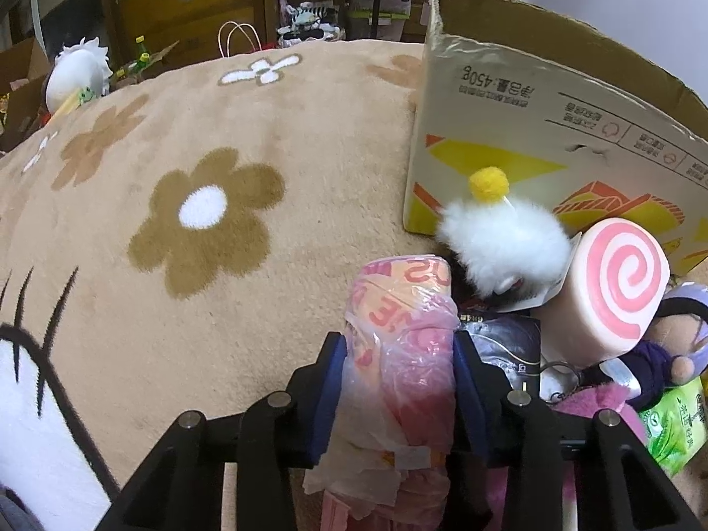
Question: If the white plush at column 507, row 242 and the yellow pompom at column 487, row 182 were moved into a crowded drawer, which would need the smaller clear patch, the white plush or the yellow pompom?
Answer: the yellow pompom

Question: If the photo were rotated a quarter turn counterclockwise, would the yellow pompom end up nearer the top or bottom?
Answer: top

